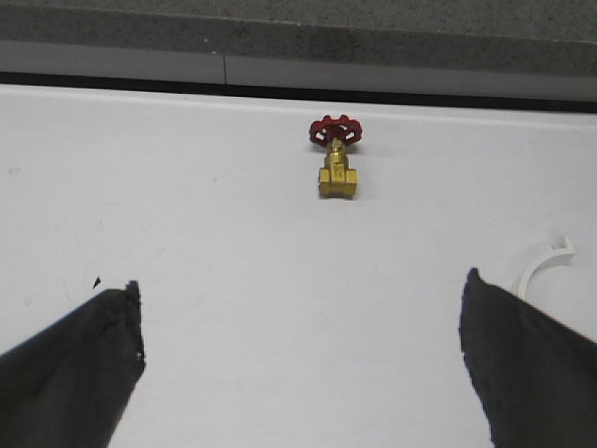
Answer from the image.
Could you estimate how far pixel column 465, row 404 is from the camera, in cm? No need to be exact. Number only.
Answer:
36
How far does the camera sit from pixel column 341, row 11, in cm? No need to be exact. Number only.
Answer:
46
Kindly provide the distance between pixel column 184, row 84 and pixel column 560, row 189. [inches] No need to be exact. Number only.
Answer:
16
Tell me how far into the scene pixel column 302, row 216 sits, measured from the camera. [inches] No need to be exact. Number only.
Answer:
18
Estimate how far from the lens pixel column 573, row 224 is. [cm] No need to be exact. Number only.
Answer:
46
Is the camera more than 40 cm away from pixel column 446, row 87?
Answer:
Yes.
